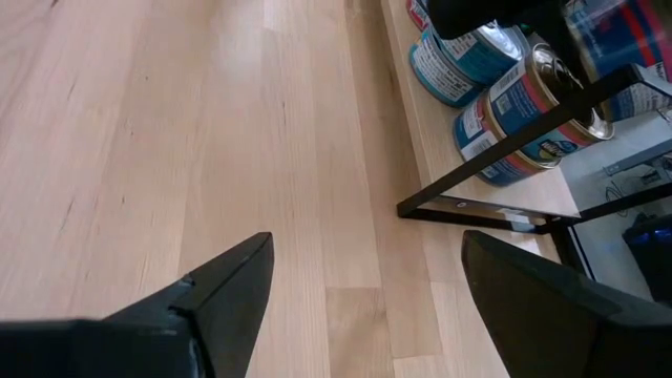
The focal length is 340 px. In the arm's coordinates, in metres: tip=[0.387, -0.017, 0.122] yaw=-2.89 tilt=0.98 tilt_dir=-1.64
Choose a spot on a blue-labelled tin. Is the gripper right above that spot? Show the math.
Blue-labelled tin: pixel (486, 51)
Spot straight below the gripper: (263, 317)
Error right in the picture ≈ 0.125 m
Error up in the picture ≈ 0.190 m
Picture right, in the arm's axes = (cos(yaw), sin(yaw)) = (cos(-2.89), sin(-2.89)) = (-0.969, -0.249)
Picture up, in the arm's axes = (-sin(yaw), cos(yaw)) = (0.249, -0.969)
Move = error right · picture right + error up · picture up = 0.125 · (-0.969, -0.249) + 0.190 · (0.249, -0.969) = (-0.074, -0.215) m
Goal = tip + move = (0.387, -0.017) + (-0.074, -0.215) = (0.313, -0.232) m
Distance to move = √((-0.074)² + (-0.215)²) = 0.227 m
Lined up (within 0.02 m)? 0.227 ≥ 0.02, so no
